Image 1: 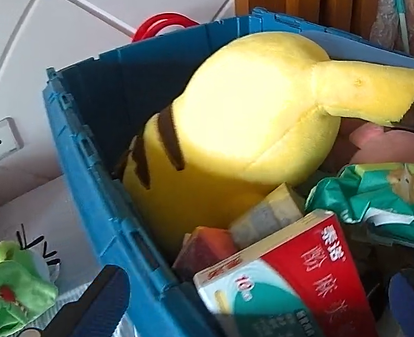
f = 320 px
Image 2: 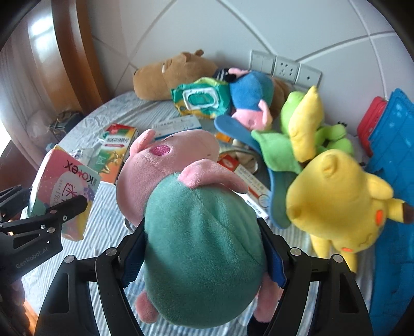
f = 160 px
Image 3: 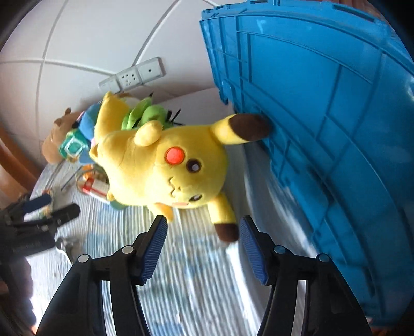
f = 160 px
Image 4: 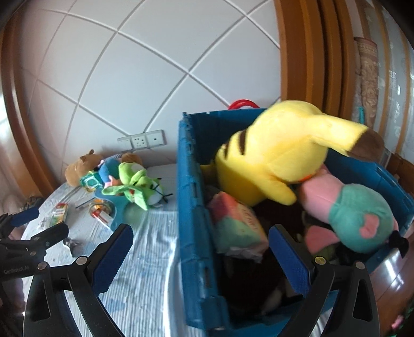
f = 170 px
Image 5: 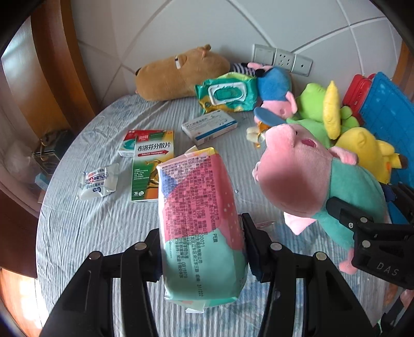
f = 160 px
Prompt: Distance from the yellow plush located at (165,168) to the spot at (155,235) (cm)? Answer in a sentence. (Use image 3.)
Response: As the crow flies, the spot at (155,235) to the yellow plush located at (165,168) is 12.8 cm.

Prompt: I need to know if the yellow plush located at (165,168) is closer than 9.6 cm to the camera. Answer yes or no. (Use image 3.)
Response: No

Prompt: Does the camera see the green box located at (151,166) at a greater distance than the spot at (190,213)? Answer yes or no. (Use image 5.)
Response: Yes

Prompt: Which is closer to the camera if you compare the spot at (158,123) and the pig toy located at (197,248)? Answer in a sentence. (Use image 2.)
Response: Of the two, the spot at (158,123) and the pig toy located at (197,248), the one nearest the camera is the pig toy located at (197,248).

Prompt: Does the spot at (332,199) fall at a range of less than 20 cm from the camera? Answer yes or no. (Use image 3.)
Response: Yes

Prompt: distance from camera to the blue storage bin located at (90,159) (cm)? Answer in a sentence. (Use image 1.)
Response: The distance between the lens and the blue storage bin located at (90,159) is 23.0 cm.

